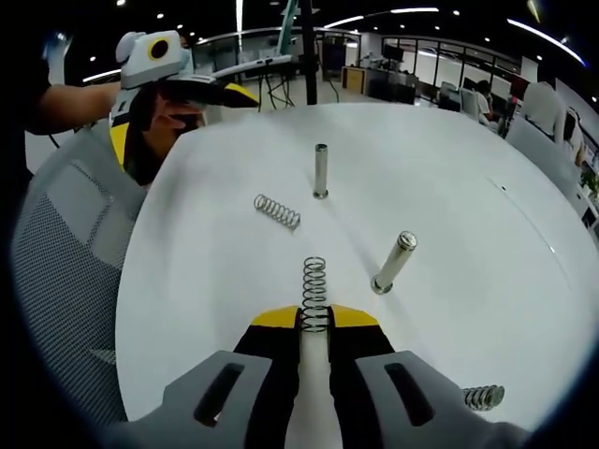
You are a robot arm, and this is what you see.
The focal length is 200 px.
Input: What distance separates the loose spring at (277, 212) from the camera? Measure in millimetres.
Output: 191 mm
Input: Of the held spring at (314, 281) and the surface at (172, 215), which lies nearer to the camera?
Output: the held spring at (314, 281)
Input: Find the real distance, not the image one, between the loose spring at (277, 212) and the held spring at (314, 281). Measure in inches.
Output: 3.1 in
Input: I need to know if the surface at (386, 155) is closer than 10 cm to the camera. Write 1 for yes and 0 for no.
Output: 0
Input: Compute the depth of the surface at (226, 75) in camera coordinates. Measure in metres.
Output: 0.352 m
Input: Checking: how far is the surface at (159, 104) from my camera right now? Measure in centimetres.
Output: 17.6 cm
